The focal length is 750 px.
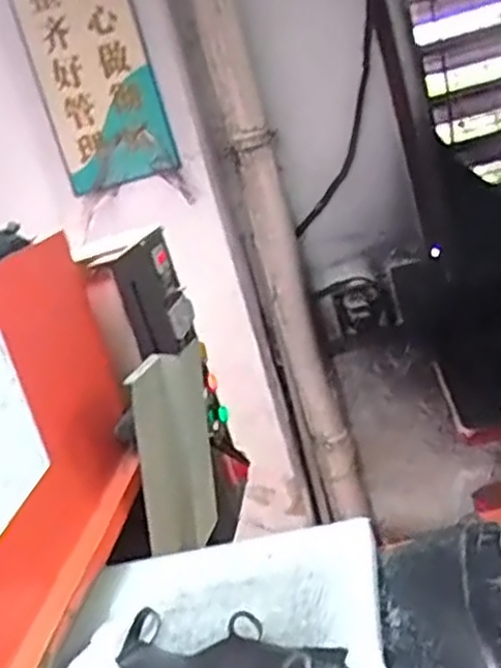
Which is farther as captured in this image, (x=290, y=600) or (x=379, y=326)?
(x=379, y=326)

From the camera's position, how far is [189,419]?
3.476ft

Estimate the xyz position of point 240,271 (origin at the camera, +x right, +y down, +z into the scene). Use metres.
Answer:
(-0.025, -0.162, 1.957)

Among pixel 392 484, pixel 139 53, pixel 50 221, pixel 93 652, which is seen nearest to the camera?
pixel 93 652

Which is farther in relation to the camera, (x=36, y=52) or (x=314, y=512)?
(x=314, y=512)

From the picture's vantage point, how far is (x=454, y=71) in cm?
186.7

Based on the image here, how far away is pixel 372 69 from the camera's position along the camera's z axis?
174.6 cm

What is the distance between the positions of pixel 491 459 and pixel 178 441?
1.520 m

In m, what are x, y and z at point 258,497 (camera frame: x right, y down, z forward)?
(0.023, 0.468, 2.199)

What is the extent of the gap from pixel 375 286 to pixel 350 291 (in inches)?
2.87

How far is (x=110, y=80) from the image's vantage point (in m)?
1.664

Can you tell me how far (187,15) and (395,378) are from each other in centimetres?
116.7

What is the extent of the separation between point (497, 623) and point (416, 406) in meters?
1.576

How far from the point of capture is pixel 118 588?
891 millimetres

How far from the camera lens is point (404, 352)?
219.6cm

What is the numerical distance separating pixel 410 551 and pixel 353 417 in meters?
1.406

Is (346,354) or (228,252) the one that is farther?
(346,354)

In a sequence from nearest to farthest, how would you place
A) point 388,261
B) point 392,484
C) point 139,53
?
point 139,53
point 388,261
point 392,484

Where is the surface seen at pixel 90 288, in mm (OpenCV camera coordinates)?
(-226, -65, 1072)

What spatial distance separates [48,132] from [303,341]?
0.865m

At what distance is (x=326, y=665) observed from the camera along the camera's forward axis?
2.249 feet

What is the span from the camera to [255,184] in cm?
187.6

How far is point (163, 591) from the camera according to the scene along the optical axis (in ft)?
2.860
